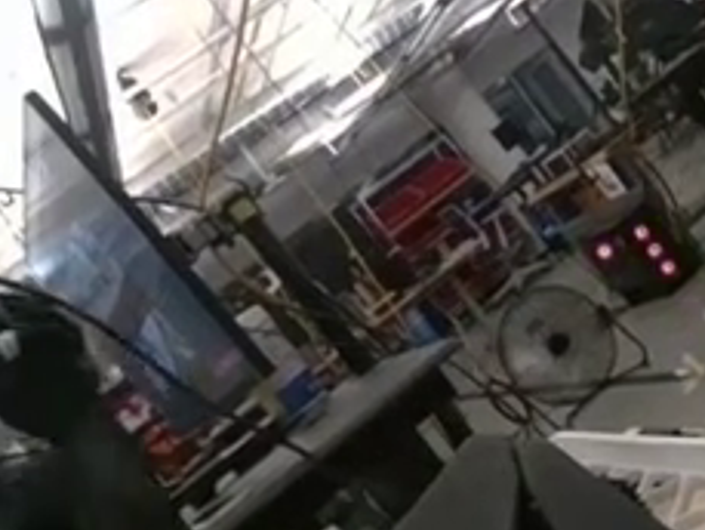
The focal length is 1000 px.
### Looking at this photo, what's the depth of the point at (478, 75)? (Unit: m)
Approximately 3.91 m.

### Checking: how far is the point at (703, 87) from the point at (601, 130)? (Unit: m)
Roughly 0.41 m in a straight line.

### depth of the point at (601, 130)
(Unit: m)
It's roughly 3.82 m from the lens.

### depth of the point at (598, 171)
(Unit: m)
The point at (598, 171) sits about 3.82 m away.

